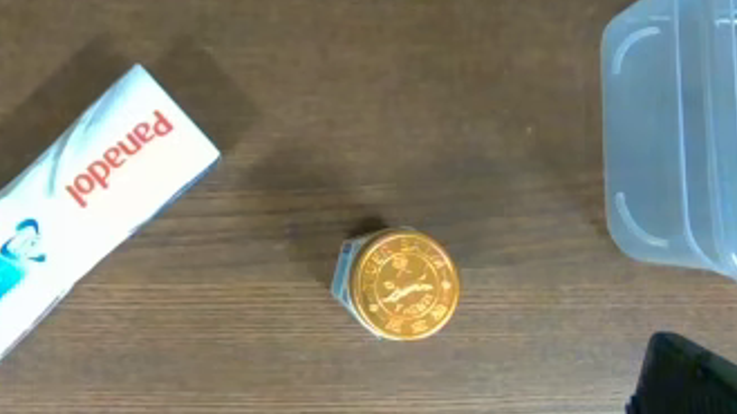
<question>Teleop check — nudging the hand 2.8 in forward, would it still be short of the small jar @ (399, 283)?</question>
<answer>yes</answer>
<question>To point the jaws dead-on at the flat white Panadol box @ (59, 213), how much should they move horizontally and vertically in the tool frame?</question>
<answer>3.5 in to the left; 3.2 in down</answer>
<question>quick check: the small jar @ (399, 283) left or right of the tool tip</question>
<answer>right</answer>
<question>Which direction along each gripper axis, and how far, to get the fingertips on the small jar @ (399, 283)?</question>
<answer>1.5 in to the right; 3.8 in down; 5.5 in forward</answer>
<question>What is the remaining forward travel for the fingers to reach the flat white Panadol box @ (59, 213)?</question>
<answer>about 6.3 in</answer>
